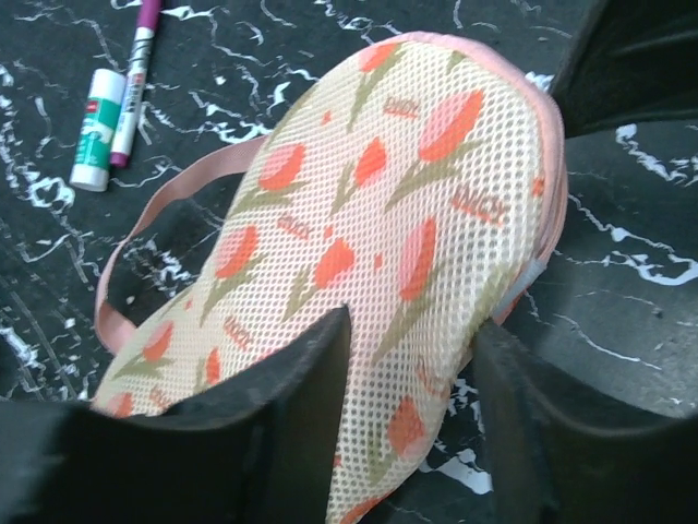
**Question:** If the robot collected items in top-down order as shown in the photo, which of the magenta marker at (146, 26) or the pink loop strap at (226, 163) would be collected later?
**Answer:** the pink loop strap

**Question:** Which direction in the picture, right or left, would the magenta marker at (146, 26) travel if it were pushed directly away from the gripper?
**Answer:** left

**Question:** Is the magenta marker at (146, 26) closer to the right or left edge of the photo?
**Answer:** left

